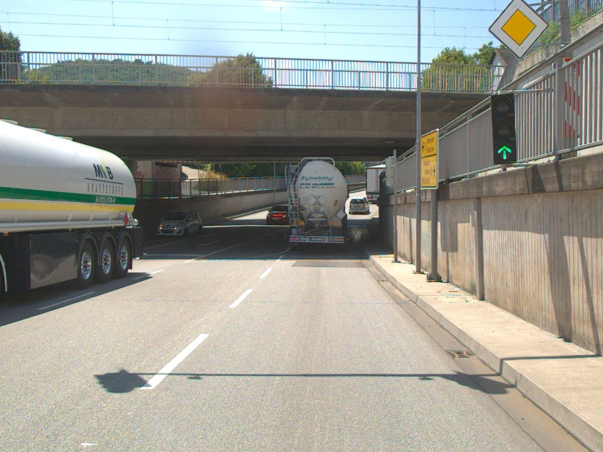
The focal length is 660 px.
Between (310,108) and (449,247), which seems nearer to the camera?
(449,247)

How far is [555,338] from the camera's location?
7889 millimetres

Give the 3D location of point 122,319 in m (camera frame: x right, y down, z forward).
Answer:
(-2.89, 1.44, 10.80)

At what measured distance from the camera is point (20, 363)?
7562 millimetres

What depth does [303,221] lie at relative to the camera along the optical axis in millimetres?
27155

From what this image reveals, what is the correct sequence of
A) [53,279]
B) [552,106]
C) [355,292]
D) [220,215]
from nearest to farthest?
1. [552,106]
2. [53,279]
3. [355,292]
4. [220,215]

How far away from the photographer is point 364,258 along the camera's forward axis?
83.2ft

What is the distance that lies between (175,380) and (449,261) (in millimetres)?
9693

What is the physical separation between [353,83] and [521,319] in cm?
1948

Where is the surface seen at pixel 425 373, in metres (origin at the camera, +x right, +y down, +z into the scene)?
(1.30, 1.48, 6.85)

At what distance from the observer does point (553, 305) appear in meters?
8.36

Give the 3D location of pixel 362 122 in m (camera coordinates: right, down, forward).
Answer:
(2.82, -4.61, 30.42)

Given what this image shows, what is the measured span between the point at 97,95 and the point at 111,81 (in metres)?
0.75

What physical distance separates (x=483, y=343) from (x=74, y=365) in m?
4.71

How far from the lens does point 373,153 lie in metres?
41.3

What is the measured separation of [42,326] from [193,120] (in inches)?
795

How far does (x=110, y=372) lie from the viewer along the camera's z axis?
6.95 m

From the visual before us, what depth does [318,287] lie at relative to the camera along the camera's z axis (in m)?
15.9

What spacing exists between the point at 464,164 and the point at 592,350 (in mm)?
6874

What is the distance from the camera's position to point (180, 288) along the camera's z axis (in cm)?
1543

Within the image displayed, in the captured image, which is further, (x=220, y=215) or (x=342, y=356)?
(x=220, y=215)

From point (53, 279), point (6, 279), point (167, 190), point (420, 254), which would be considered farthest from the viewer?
point (167, 190)

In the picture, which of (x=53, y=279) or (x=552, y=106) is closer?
(x=552, y=106)
